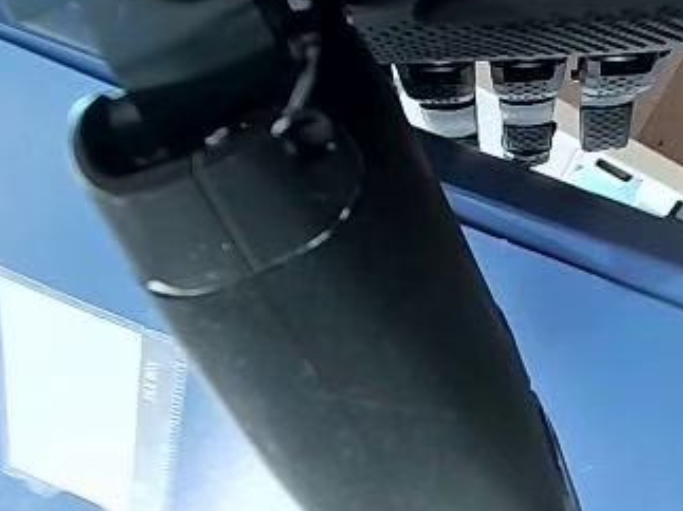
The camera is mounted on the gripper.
Q1. Distance from the point at (402, 1) to the point at (436, 220) (metres)?
A1. 0.022 meters

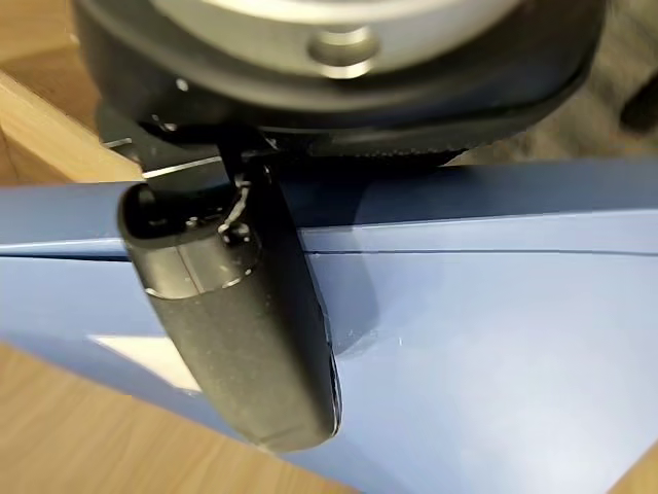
Q2. Distance from the point at (554, 471) to the point at (403, 351) (metres)?
A2. 0.115 meters

